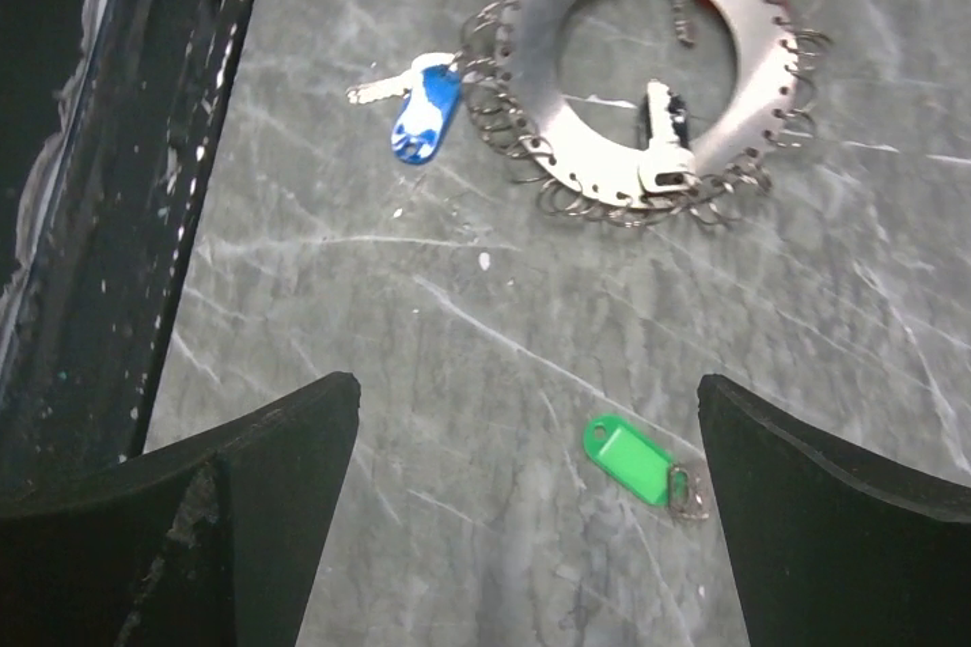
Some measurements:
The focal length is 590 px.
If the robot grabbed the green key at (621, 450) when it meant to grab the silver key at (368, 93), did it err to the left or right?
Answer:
Right.
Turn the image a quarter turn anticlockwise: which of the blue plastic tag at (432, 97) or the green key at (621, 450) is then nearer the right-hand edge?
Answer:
The green key.
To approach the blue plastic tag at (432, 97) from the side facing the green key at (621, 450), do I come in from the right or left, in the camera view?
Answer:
Right.
